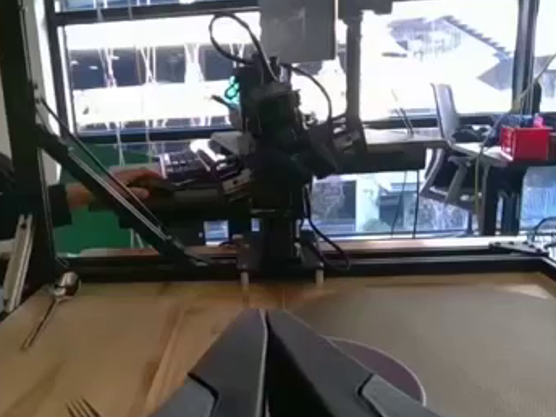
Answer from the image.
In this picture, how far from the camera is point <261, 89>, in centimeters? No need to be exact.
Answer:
60 centimeters
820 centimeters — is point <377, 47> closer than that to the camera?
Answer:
yes
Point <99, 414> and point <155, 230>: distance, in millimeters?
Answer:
369 millimeters
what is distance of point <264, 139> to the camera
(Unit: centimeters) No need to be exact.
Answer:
60 centimeters
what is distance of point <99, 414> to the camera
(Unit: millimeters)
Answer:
421 millimeters
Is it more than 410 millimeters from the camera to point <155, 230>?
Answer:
yes
